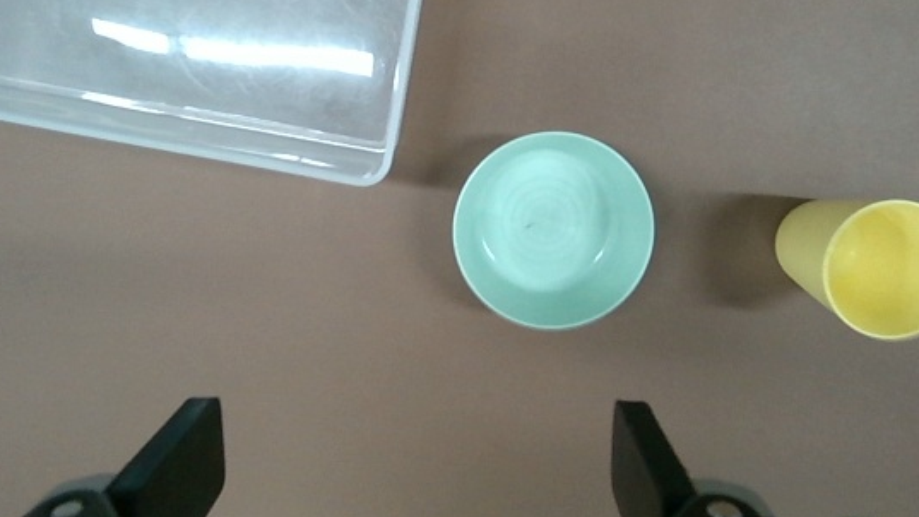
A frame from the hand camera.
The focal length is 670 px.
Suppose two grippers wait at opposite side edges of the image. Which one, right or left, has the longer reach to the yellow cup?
left
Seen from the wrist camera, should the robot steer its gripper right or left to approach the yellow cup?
right
